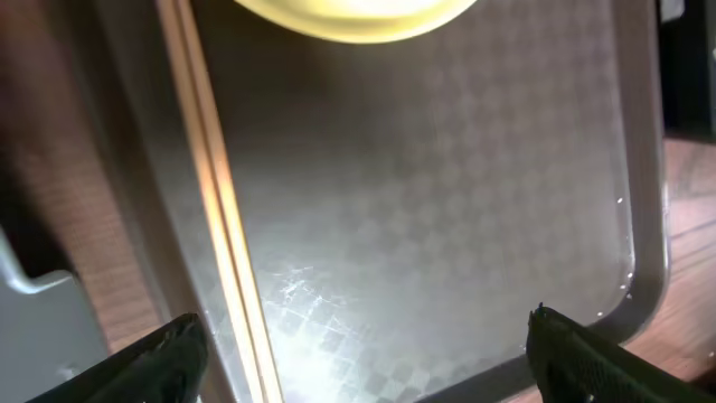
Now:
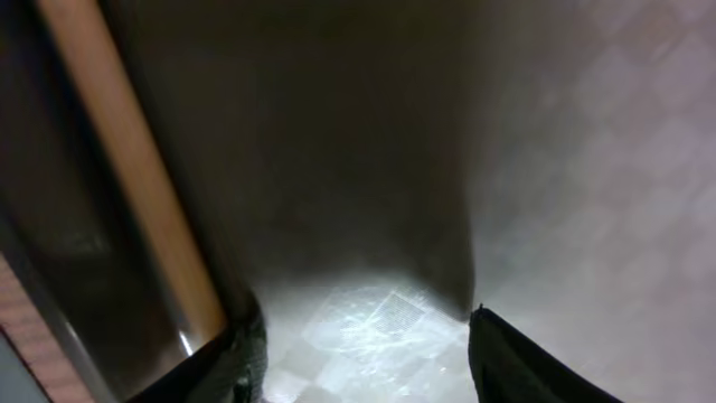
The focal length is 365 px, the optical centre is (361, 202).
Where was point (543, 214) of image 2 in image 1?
[366, 187]
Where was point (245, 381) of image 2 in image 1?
on the gripper
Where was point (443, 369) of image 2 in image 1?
[338, 286]
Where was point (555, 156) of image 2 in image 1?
[363, 158]
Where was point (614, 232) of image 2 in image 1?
[406, 193]
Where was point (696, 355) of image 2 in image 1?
[478, 262]
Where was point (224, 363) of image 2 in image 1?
on the gripper
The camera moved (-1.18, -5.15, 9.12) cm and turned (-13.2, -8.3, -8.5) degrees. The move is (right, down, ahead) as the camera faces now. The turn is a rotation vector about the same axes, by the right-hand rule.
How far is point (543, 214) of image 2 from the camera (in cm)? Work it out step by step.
Same point in image 1: (366, 187)
Lens distortion: small
Without the rotation = (366, 187) rotated by (13.2, 8.3, 8.5) degrees = (429, 105)
Shift in x = 429 − 543 = -114 px
Pixels from centre = 429 − 361 = 68 px
Depth = (focal length × move right − pixels from centre × move ahead) ÷ shift = (365 × (-1.18) − 68 × 9.12) ÷ (-114) = (-430.7 − 620.16) ÷ (-114) = -1050.86 ÷ (-114) = 9.2 cm
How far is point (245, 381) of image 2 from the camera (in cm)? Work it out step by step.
Same point in image 1: it moves with the camera, so can't triangulate
Depth ≈ 8.4 cm
